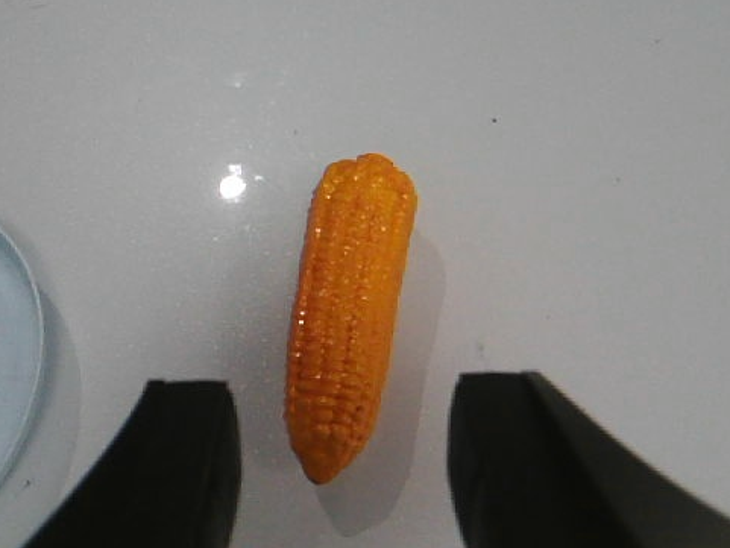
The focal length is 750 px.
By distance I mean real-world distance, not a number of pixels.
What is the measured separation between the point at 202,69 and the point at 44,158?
0.312 ft

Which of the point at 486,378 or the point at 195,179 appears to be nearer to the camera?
the point at 486,378

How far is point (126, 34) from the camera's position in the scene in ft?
1.344

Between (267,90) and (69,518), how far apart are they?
0.329m

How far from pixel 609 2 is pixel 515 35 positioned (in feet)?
0.174

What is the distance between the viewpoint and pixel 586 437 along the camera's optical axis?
9.7 cm

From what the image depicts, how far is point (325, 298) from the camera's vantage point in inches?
11.33

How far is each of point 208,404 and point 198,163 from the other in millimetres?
287

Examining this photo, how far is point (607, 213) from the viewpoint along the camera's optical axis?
0.349 m

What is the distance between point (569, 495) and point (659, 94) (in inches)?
12.81

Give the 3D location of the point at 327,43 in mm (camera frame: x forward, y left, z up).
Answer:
(398, 20, 125)

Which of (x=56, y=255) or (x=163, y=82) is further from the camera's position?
(x=163, y=82)

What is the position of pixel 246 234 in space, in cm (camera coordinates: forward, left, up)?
(35.6, 5.7, 1.9)

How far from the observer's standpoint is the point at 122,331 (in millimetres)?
340

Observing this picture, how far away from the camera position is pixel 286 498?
0.310 meters

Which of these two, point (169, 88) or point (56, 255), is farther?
point (169, 88)

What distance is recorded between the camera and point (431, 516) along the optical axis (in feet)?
0.998

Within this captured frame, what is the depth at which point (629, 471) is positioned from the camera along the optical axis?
0.090m

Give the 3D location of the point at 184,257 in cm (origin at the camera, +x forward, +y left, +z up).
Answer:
(35.3, 8.6, 0.8)

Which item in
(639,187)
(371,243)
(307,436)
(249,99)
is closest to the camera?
(307,436)

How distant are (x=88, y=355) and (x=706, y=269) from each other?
0.905ft

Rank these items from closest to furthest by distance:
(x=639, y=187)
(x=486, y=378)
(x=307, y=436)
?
(x=486, y=378), (x=307, y=436), (x=639, y=187)

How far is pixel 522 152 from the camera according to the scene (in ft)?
1.194
